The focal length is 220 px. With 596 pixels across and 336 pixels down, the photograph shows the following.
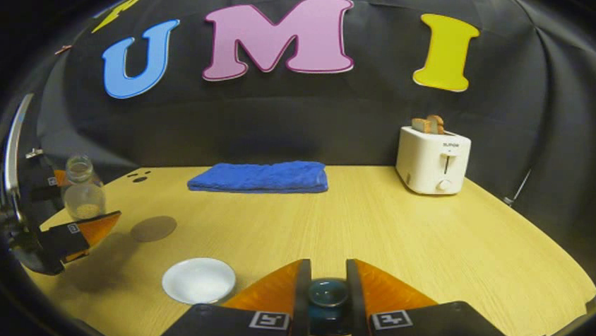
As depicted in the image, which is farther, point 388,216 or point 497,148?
point 497,148

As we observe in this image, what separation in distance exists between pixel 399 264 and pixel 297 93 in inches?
18.09

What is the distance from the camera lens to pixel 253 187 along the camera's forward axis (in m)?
0.461

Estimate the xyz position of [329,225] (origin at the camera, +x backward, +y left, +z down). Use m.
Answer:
(-0.327, -0.049, 0.102)

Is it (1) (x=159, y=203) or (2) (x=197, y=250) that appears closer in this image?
(2) (x=197, y=250)

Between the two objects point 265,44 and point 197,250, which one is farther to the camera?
point 265,44

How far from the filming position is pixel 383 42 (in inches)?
15.41

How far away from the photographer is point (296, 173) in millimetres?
508

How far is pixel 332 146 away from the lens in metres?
0.569

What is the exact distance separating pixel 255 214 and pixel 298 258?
0.146 m

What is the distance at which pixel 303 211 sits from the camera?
1.224 feet

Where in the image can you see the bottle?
(82,189)

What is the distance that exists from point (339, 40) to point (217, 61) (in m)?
0.301

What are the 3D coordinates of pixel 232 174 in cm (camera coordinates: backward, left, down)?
(-53.5, 16.9, 1.5)

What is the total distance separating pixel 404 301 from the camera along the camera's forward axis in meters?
0.070

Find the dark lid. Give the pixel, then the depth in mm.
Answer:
(328, 296), 98 mm

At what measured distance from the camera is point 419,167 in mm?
393

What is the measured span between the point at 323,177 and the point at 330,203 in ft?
0.358

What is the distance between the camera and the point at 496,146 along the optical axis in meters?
0.466
